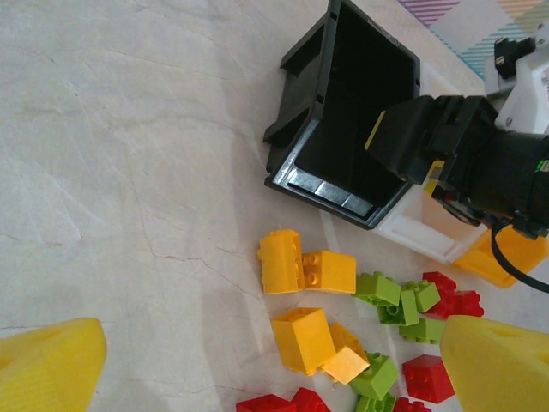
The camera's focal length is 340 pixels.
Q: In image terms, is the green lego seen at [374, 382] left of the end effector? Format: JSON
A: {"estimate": false}
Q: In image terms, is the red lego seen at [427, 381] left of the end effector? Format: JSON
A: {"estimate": false}
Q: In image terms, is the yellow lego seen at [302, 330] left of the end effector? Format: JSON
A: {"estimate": false}
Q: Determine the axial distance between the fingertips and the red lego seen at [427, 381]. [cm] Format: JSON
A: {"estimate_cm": 14.2}
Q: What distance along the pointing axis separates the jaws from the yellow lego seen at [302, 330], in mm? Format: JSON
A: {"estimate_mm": 117}
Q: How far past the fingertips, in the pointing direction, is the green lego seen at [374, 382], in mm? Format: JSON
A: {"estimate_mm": 115}
